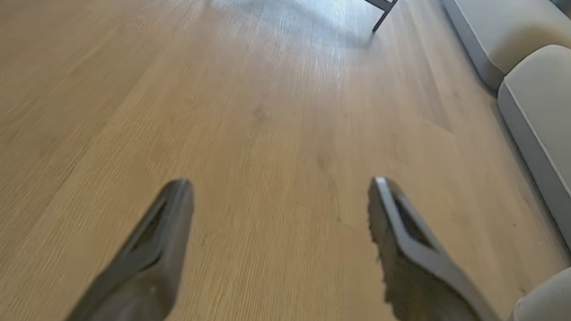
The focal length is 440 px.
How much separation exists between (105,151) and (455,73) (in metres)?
1.521

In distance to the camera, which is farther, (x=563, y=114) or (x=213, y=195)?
(x=563, y=114)

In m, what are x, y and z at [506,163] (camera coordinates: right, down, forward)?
(0.725, 0.009, 1.429)

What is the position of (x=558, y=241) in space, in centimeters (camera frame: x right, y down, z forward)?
(77.2, 23.0, 123.3)

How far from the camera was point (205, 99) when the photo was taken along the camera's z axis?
95.2cm

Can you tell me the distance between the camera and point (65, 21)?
0.914m

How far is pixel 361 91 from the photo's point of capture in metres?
1.308

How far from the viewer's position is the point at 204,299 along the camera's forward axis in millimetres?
645

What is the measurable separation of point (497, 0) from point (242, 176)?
68.51 inches

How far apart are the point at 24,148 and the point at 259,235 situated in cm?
39.8

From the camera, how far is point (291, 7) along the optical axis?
1.498 metres

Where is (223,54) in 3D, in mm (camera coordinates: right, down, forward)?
(-161, -272, 1102)

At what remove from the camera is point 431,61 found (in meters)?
1.788

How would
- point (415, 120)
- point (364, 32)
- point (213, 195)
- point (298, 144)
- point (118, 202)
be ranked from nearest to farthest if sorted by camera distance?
1. point (118, 202)
2. point (213, 195)
3. point (298, 144)
4. point (415, 120)
5. point (364, 32)

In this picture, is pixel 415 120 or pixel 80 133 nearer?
pixel 80 133

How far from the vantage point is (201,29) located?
44.93 inches

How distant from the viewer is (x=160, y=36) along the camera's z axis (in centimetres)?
103.5

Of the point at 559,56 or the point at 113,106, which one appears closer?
the point at 113,106

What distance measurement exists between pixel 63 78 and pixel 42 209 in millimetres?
293

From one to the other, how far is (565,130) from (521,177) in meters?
0.196

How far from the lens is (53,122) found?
0.734 m

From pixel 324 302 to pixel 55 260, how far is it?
41.0 cm

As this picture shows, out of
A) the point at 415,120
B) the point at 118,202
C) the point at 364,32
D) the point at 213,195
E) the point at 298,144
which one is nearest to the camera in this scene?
the point at 118,202
